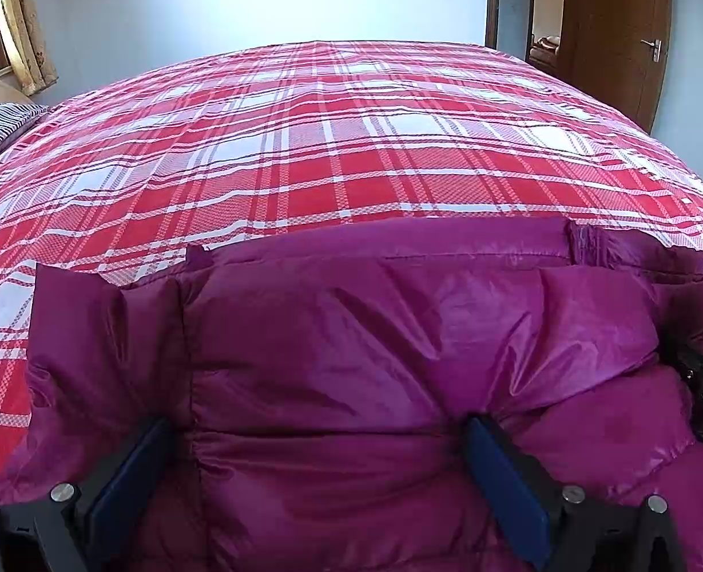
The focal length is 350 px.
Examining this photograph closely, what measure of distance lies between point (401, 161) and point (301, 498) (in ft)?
0.76

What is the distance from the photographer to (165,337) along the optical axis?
0.10 metres

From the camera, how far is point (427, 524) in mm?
82

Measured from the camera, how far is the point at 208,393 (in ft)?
0.31

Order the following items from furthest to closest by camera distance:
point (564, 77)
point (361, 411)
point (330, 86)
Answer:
point (564, 77)
point (330, 86)
point (361, 411)

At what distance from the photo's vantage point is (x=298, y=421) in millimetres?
95

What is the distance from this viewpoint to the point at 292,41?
160.5cm

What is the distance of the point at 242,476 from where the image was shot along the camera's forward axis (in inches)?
3.39

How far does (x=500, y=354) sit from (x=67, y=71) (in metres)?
2.47

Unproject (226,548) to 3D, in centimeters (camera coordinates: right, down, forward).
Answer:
(-3.4, 7.5, 7.5)

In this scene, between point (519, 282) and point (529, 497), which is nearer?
point (529, 497)

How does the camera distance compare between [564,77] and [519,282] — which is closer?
[519,282]

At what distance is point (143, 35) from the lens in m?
1.34

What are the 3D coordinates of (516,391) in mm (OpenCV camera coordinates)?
(54, 33, 102)

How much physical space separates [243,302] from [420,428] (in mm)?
66

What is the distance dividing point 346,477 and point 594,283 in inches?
4.44

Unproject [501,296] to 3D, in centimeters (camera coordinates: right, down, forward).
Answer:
(4.8, 0.3, 10.4)

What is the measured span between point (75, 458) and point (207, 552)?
0.170 feet

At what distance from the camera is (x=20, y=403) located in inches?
4.16

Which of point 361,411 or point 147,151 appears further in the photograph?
point 147,151

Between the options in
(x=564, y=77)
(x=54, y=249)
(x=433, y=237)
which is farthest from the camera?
(x=564, y=77)

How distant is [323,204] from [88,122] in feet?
1.90

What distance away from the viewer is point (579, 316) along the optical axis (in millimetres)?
105
